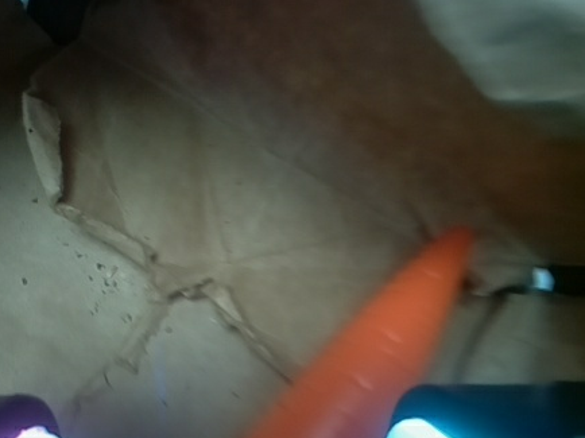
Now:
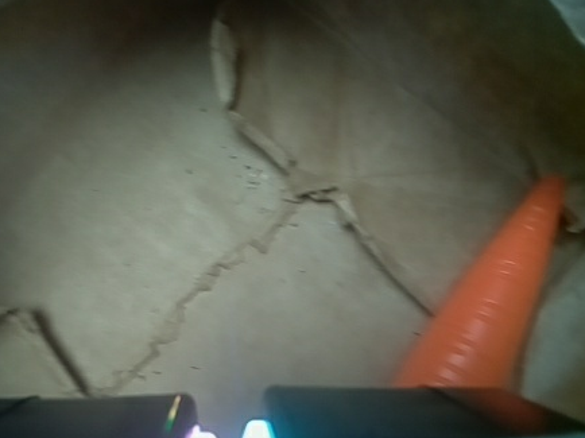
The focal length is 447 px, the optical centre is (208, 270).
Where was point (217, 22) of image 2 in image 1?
[28, 97]
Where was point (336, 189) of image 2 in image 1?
[210, 281]
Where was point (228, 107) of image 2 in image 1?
[57, 200]
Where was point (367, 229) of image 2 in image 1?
[254, 328]
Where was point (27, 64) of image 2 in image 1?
out of view
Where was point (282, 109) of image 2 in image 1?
[132, 193]
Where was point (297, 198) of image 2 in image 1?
[165, 299]
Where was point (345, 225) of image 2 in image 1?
[228, 326]
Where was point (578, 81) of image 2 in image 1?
[463, 129]
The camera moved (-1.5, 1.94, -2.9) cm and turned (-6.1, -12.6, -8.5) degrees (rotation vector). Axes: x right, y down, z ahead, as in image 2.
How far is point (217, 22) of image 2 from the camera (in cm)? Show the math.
In image 1: (28, 97)
Lens distortion: too large to triangulate
Depth ≈ 13.3 cm
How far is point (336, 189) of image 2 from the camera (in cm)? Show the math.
In image 1: (210, 281)
Lens distortion: small
Without the rotation = (210, 281) rotated by (6.1, 12.6, 8.5) degrees = (312, 241)
Parallax in y = 241 - 189 = 52 px
Pixels from centre = 241 - 270 = -29 px
Depth = (focal length * move down - pixels from centre * move ahead) / parallax = (447 * 1.94 - (-29) * (-2.9)) / 52 = (867.18 - 84.1) / 52 = 783.08 / 52 = 15.1 cm
